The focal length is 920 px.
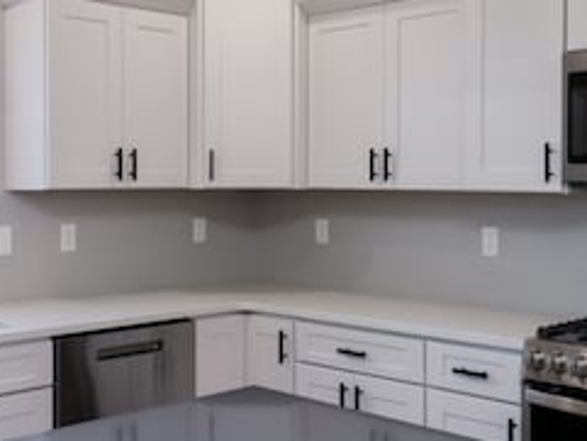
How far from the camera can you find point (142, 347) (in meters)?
3.36

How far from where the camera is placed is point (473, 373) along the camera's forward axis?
3.08 meters

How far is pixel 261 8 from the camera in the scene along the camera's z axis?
3.83m

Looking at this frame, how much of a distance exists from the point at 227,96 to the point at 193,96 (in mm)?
147

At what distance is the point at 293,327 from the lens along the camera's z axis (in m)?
3.59

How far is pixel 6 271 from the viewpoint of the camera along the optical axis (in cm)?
366

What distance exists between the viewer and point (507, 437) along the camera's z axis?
297 centimetres

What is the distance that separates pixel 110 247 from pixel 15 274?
1.53ft

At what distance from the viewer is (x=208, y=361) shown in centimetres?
358

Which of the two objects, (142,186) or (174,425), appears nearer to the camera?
(174,425)

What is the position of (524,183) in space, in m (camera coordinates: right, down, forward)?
(0.79, -0.13, 3.17)

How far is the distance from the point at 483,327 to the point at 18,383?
1.58m

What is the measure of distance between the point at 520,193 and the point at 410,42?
2.35 feet

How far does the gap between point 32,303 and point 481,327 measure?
1.76 m

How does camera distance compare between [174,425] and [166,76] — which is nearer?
[174,425]

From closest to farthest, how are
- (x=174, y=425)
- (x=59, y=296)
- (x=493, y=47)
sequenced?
1. (x=174, y=425)
2. (x=493, y=47)
3. (x=59, y=296)

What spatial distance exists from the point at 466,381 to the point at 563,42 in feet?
3.81

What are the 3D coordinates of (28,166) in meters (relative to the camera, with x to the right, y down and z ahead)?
(-1.03, -0.21, 3.53)

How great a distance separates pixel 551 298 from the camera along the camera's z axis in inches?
139

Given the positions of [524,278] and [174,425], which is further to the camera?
[524,278]

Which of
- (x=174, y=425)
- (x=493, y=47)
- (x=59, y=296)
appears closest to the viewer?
(x=174, y=425)

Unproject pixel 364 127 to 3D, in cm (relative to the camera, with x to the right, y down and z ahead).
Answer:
(28, -37, 373)

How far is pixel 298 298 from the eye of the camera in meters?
3.91
